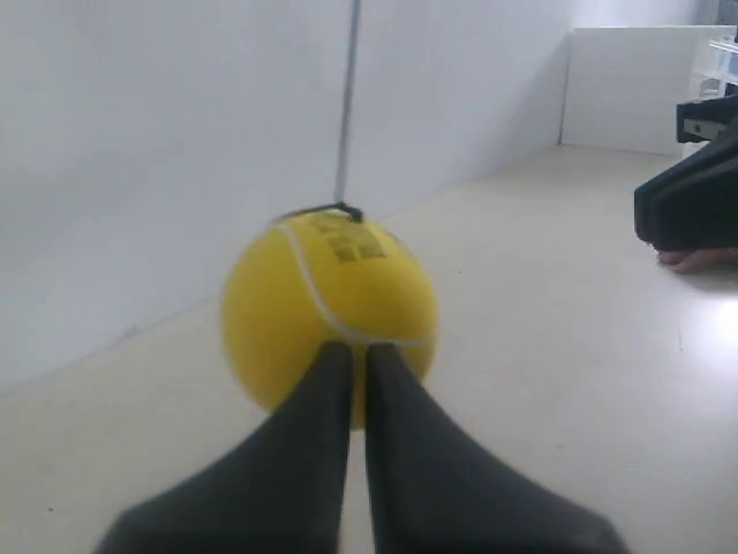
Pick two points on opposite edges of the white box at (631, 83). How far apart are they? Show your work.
True size ≈ 28.7 cm
Opposite edges: (567, 76), (717, 93)
Apparent size = √((717 − 567)² + (93 − 76)²) = 151 px
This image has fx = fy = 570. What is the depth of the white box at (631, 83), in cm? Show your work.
Depth = focal length × true size / apparent size = 570 × 28.7 / 151 = 108.3 cm
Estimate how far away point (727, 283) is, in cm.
56.5
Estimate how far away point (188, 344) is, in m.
0.492
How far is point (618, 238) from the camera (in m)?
0.681
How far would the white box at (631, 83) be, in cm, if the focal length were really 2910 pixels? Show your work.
Depth = focal length × true size / apparent size = 2910 × 28.7 / 151 = 553.1 cm
